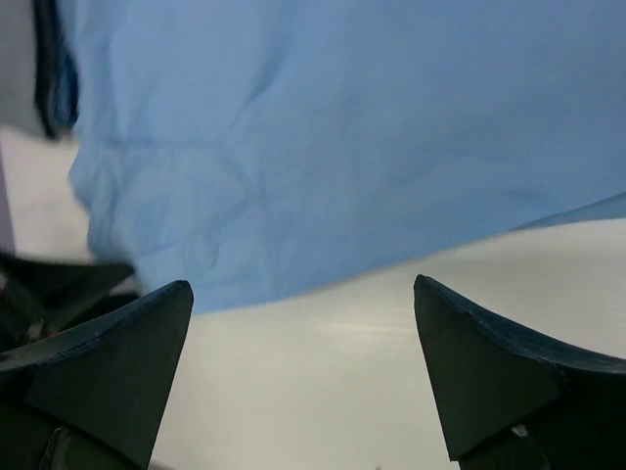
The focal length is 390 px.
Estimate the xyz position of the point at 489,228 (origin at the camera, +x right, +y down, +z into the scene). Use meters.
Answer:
(0.097, -0.005, 0.214)

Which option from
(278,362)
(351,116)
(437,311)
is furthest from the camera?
(278,362)

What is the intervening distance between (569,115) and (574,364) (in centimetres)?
16.7

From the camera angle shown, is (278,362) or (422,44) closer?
(422,44)

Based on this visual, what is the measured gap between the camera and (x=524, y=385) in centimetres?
7.1

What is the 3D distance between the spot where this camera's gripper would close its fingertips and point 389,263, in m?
0.114

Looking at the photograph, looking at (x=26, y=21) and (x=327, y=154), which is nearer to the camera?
(x=327, y=154)

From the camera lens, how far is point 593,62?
182 millimetres

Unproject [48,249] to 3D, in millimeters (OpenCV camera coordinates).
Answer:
(-362, 15, 519)

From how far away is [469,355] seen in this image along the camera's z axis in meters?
0.097

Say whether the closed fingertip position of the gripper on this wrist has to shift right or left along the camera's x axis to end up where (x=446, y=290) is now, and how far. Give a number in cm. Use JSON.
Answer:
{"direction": "right", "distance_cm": 4.8}

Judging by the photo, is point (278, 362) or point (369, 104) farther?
point (278, 362)

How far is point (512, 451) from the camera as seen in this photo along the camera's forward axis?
0.077 meters

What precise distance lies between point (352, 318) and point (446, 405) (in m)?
0.167

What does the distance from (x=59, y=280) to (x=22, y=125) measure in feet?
0.759

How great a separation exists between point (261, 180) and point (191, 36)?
0.493 ft

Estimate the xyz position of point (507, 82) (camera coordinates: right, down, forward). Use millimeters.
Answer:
(102, -82, 203)

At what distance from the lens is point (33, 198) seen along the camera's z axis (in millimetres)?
527

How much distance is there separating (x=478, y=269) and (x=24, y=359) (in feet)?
0.722

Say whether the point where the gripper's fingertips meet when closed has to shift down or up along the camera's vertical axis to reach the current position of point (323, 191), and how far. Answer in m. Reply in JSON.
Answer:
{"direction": "up", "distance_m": 0.051}

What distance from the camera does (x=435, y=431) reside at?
0.256 metres

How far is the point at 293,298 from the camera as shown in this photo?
30.7 centimetres

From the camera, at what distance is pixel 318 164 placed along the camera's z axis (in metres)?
0.270

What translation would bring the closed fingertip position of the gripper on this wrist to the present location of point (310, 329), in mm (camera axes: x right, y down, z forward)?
(2, 52, 153)

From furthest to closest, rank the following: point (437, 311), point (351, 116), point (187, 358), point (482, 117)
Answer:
point (187, 358), point (351, 116), point (482, 117), point (437, 311)

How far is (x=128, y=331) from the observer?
0.100 metres

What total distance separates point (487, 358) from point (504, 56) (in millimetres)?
181
